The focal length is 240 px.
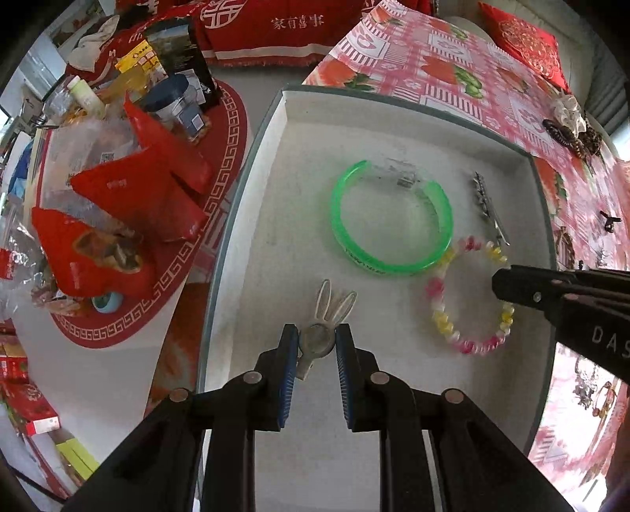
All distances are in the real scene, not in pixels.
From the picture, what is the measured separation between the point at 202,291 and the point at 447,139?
20.5 centimetres

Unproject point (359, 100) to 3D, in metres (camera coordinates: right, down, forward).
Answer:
(0.029, -0.118, 0.138)

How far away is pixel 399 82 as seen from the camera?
185 mm

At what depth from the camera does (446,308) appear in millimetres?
131

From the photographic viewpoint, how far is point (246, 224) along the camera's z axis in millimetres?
133

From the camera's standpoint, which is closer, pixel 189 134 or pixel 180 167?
pixel 180 167

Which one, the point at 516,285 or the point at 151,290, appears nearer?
the point at 516,285

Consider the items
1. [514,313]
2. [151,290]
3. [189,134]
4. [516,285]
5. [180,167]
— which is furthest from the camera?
[189,134]

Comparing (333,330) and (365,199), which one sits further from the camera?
(365,199)

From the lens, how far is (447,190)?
0.491 feet

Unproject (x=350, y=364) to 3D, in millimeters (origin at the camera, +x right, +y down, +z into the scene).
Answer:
(13, 37, 89)

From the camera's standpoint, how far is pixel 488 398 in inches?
4.67

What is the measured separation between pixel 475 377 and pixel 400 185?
138 millimetres

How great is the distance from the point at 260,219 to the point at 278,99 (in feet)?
0.281

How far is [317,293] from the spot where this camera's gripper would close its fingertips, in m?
0.022

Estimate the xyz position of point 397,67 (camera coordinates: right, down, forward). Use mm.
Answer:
(91, -229, 193)

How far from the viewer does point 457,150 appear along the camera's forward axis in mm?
156

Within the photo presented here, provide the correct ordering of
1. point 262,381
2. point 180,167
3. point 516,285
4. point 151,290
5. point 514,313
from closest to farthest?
point 262,381
point 516,285
point 514,313
point 180,167
point 151,290

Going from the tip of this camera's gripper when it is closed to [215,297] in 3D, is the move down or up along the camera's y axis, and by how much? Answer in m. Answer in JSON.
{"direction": "up", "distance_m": 0.021}

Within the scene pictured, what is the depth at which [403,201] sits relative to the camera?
5.79 inches

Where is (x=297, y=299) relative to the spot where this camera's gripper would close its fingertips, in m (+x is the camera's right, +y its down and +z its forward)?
(-0.011, -0.017, 0.007)

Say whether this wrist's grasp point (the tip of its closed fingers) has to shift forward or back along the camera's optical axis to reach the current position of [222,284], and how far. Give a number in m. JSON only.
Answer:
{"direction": "back", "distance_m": 0.019}

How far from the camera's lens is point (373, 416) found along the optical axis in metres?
0.067

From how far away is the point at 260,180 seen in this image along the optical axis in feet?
0.463

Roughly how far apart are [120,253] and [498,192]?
0.463 m

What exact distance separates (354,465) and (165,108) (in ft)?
1.711

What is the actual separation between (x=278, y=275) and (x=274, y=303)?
0.016 meters
